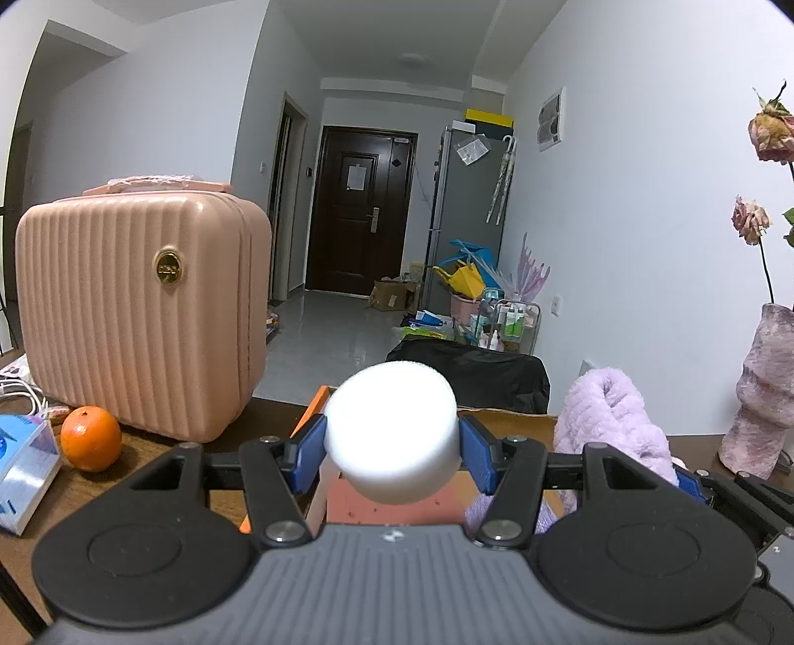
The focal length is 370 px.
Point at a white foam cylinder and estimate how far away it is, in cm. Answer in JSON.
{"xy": [392, 439], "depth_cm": 12.9}
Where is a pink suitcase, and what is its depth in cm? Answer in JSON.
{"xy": [144, 288], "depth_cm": 25.6}
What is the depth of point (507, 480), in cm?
8.0
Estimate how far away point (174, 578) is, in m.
0.04
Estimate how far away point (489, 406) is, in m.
1.05
